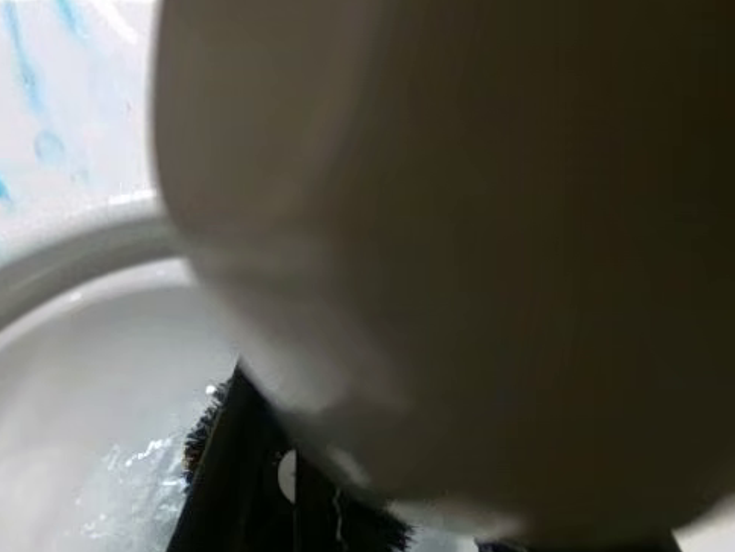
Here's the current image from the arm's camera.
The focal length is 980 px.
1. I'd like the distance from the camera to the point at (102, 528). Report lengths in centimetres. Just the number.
43
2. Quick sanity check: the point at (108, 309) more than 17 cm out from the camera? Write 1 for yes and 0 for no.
1
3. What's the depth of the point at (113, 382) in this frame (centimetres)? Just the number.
40
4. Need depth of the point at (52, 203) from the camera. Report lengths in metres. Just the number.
0.30
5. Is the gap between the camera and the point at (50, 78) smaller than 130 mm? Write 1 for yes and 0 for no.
0
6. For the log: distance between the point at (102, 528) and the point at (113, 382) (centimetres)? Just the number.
7
